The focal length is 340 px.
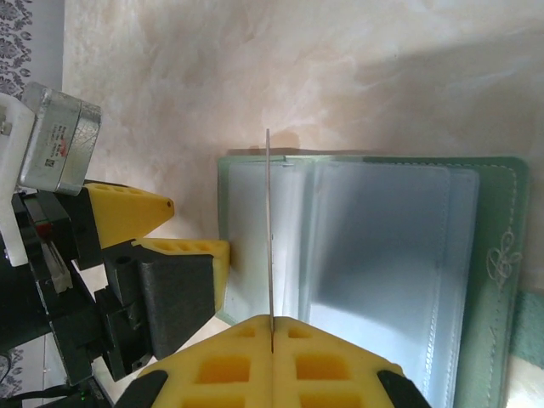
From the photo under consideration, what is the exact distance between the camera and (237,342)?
75 mm

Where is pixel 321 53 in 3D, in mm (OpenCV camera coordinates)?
(24, -75, 162)

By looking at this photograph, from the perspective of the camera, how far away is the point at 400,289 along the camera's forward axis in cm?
13.3

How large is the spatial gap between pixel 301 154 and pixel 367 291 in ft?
0.24

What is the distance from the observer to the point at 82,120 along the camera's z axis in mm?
145

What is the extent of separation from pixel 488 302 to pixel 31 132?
185mm

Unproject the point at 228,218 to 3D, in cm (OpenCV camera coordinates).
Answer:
(-2.8, 0.7, 21.5)

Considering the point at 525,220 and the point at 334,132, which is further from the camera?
the point at 334,132

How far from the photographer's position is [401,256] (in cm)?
13.3

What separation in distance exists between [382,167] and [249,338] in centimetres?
9.2

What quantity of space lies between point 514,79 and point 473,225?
0.05 meters

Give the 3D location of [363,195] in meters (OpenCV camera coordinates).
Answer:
(0.040, -0.005, 0.145)

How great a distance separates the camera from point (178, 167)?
0.26m

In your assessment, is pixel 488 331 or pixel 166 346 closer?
pixel 488 331

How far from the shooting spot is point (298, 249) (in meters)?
0.17

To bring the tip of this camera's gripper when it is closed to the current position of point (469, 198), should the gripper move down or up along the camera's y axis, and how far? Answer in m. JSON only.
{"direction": "up", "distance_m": 0.038}

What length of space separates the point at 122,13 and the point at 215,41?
193 mm

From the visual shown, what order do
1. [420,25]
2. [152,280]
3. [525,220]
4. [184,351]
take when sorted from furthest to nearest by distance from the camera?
[152,280] > [420,25] > [525,220] > [184,351]

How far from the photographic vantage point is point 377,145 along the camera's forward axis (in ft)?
0.46

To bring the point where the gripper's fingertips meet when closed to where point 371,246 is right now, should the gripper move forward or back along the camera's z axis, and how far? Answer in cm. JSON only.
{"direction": "forward", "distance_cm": 4.9}

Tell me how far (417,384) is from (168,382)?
0.11 metres

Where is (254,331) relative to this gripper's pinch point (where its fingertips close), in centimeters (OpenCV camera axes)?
(-0.5, -0.5, -1.2)

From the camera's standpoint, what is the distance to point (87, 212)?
0.22 meters

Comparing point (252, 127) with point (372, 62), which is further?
point (252, 127)

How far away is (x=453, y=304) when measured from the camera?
0.12 metres

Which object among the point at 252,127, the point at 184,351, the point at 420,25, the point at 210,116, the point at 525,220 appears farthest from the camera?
the point at 210,116

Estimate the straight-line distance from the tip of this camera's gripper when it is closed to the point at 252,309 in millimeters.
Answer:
108
